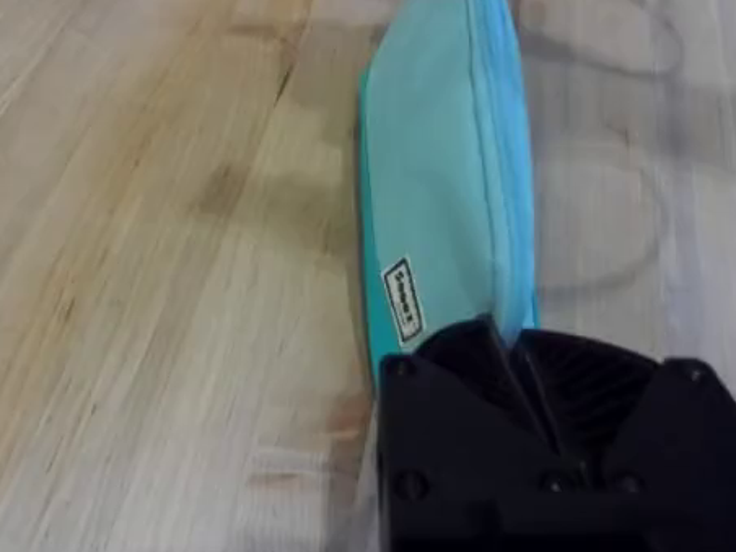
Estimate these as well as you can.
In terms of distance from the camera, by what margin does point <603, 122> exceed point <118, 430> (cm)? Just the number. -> 11.7
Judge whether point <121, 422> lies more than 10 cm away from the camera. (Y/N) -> Y
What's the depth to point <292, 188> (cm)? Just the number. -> 31.9
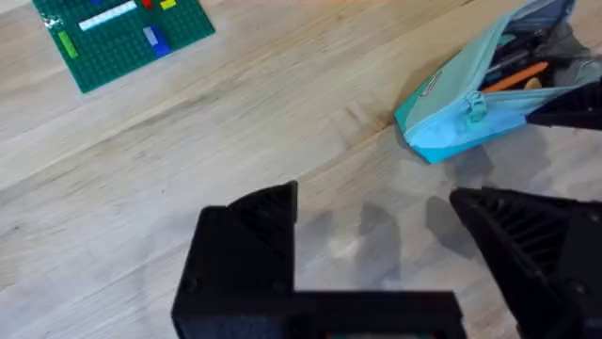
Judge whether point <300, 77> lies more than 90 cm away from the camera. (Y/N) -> N
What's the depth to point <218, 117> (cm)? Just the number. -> 38.3
